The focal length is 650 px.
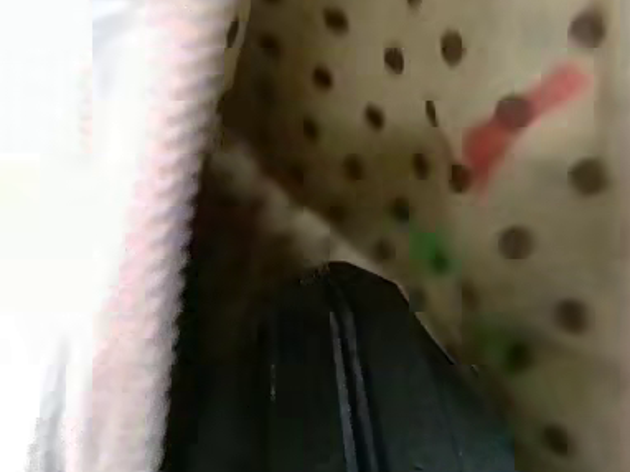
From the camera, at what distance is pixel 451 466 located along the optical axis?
59 millimetres

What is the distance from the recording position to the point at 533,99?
2.60 inches

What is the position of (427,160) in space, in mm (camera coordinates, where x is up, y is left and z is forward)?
(10, -15, 84)

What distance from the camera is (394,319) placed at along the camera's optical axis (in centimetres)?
7.3

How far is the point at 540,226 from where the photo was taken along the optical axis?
2.66 inches

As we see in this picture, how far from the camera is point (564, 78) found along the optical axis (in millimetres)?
64

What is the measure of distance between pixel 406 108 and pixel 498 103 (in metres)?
0.018

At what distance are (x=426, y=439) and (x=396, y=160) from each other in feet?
0.137

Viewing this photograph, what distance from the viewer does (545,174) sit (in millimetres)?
66

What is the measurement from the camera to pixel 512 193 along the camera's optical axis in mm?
70

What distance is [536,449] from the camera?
2.90 inches

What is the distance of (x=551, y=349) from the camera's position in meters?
0.070

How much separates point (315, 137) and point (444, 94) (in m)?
0.029

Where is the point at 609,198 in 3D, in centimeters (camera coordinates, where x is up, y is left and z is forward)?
(0.4, -2.8, 6.3)

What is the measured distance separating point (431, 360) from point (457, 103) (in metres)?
0.030

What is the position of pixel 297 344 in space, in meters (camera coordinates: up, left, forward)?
(-0.011, 0.002, 0.068)

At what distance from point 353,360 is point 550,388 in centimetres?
2.2
